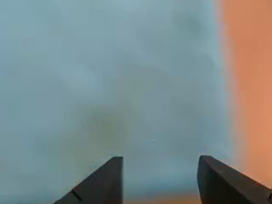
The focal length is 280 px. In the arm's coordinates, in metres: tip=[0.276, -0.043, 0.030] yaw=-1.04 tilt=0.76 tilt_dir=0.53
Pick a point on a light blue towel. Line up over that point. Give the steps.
Light blue towel: at (87, 79)
Where the gripper would land: (152, 189)
Gap right in the image ≈ -0.037 m
Gap up in the image ≈ 0.066 m
Image right, in the arm's axes = (cos(yaw), sin(yaw)) = (cos(-1.04), sin(-1.04)) = (0.506, -0.862)
Image up, in the arm's axes = (-sin(yaw), cos(yaw)) = (0.862, 0.506)
Move = gap right × image right + gap up × image up = -0.037 × (0.506, -0.862) + 0.066 × (0.862, 0.506) = (0.038, 0.065) m
Goal = tip + move = (0.276, -0.043) + (0.038, 0.065) = (0.314, 0.022) m
Distance to move = √(0.038² + 0.065²) = 0.075 m
Lined up already (within 0.02 m)? 0.075 ≥ 0.02, so no
